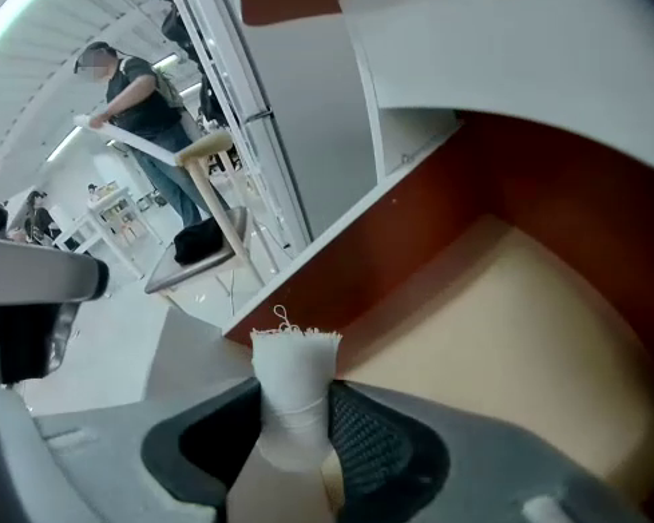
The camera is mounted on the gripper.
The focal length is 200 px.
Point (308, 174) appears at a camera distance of 0.512 m.
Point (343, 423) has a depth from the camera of 0.075 m.
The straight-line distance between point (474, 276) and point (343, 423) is 0.169 m.
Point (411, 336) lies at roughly 0.181 m from the camera.
